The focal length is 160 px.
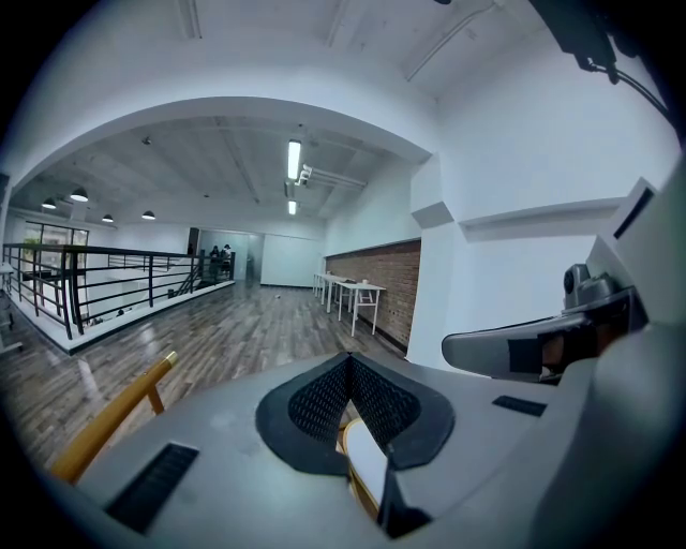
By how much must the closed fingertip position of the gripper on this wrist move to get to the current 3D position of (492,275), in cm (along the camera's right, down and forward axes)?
(114.1, -4.9, 92.1)

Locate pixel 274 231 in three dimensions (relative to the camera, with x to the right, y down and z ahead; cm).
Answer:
(-254.3, -154.4, 541.7)

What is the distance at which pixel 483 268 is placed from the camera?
1.101 m

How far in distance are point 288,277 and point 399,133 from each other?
5.430 m

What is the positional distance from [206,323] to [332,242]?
404.9 centimetres

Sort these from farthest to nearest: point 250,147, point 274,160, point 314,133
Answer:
point 274,160 > point 250,147 > point 314,133

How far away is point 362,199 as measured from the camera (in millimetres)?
3202

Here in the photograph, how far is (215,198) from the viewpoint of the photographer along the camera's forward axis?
457.5 cm

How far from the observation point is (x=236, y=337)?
176.9 cm

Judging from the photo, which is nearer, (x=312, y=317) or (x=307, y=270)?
(x=312, y=317)

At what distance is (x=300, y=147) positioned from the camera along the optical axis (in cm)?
213.0

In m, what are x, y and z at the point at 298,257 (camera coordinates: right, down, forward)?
(-1.744, -0.602, 5.768)

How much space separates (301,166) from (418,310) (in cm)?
315.5

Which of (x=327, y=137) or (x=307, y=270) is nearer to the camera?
(x=327, y=137)

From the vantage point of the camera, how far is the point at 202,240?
4707 mm

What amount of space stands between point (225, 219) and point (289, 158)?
159.86 inches

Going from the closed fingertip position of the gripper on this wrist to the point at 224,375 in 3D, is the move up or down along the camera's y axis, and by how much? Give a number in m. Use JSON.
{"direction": "down", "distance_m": 0.809}

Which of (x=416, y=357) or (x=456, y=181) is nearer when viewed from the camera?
(x=456, y=181)

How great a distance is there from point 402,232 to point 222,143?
149.88 inches

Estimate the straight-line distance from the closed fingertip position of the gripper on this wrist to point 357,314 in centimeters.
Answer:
329.6

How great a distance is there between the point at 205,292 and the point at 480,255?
540.2 centimetres

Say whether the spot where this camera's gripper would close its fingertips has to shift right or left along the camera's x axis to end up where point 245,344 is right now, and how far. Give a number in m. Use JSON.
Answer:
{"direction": "left", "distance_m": 1.191}

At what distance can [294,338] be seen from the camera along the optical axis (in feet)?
6.723

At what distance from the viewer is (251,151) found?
2675mm

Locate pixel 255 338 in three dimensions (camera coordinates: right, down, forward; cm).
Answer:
(-117.1, 82.5, 186.4)

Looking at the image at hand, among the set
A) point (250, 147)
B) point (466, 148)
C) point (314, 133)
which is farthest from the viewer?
point (250, 147)

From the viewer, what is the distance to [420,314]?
4.896 feet
